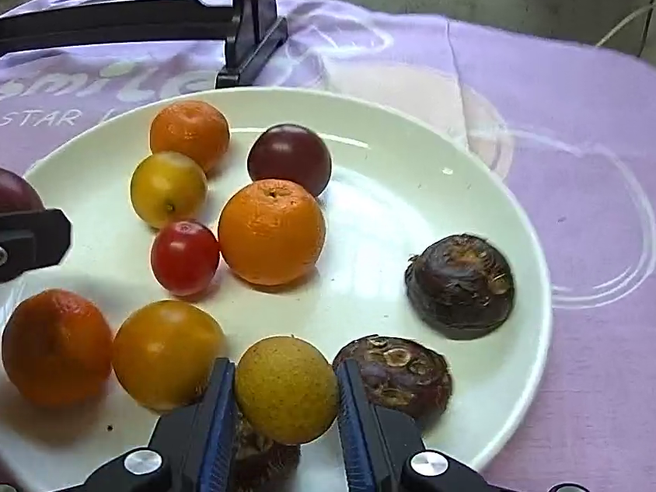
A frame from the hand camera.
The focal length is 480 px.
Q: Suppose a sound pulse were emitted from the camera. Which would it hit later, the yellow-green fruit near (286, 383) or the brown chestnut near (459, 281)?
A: the brown chestnut
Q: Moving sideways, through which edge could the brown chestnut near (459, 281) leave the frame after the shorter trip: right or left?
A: right
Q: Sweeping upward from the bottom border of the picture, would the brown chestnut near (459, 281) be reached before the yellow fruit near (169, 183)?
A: yes
